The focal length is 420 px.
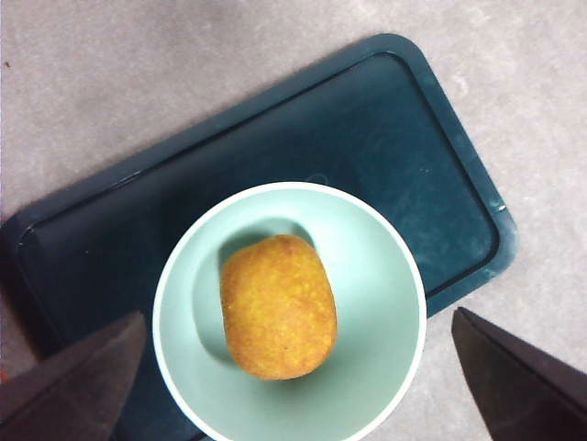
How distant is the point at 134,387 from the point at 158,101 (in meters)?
0.16

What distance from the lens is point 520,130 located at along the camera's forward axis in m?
0.27

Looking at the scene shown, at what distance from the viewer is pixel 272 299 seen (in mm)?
196

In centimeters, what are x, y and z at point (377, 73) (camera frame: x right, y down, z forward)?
(4.7, -9.0, 25.7)

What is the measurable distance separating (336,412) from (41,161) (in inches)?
8.23

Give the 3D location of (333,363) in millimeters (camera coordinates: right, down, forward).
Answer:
(18, 77, 225)

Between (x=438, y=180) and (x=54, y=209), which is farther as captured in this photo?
(x=438, y=180)

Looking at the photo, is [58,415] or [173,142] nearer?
[58,415]

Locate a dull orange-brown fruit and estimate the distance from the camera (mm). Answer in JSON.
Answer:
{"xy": [277, 308], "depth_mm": 196}

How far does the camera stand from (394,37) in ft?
0.85

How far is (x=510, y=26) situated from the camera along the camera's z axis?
27.3 cm

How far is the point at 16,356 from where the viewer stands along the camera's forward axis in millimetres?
221

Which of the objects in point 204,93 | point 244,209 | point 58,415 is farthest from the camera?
point 204,93

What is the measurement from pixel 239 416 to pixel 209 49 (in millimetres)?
205

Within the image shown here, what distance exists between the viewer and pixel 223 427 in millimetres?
187

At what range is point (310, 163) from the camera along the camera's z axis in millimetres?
249

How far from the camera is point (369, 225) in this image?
7.96 inches

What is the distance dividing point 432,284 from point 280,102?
5.60 inches
